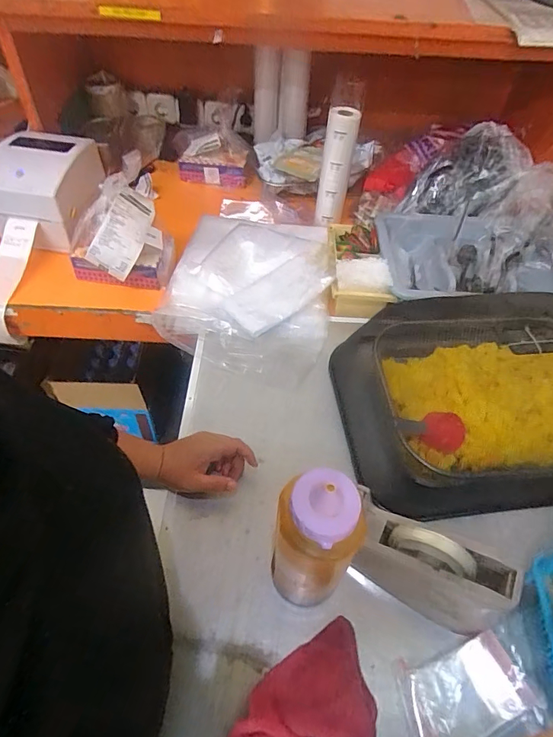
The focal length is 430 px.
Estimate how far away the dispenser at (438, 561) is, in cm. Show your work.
Edges: (358, 489), (523, 574)
Physical size: about 21.3 cm
Size in the image = sqrt((523 - 358)^2 + (574 - 489)^2) = 186 px
Depth = focal length * physical size / size in the image = 430 * 21.3 / 186 = 49.2 cm
